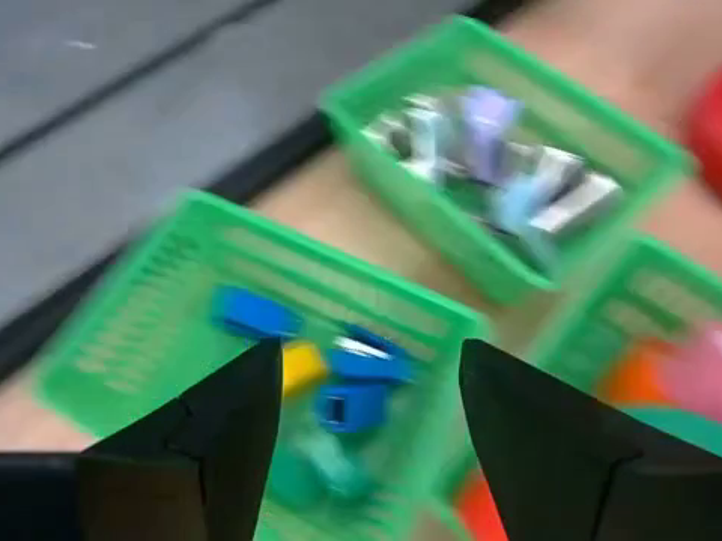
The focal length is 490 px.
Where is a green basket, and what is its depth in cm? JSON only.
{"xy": [459, 57], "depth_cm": 29.9}
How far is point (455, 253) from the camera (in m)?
0.253
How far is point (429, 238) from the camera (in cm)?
26.9
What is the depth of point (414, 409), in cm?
22.7
